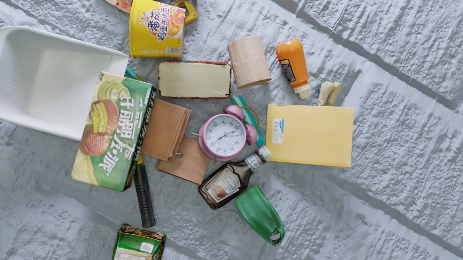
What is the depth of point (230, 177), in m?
0.79
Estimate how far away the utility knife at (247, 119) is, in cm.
83.2
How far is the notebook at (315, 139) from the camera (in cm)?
80.9
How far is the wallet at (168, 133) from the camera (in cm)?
76.2
